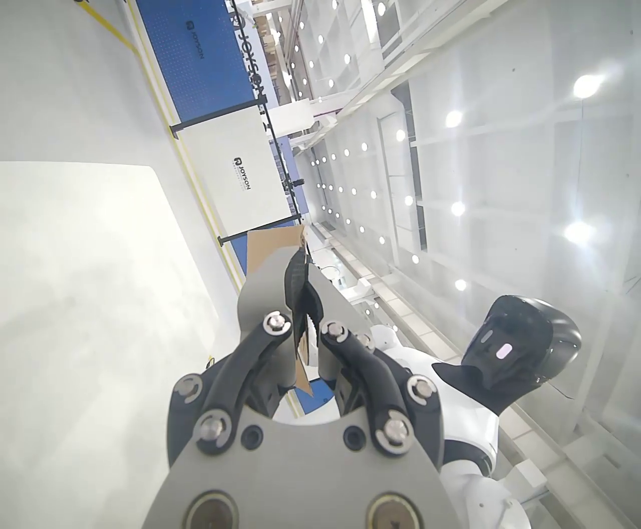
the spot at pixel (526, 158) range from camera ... 338.7 cm
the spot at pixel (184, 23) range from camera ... 238.6 cm
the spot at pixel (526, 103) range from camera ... 312.2 cm
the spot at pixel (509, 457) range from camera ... 407.2 cm
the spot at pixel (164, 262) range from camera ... 65.9 cm
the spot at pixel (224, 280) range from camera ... 313.2 cm
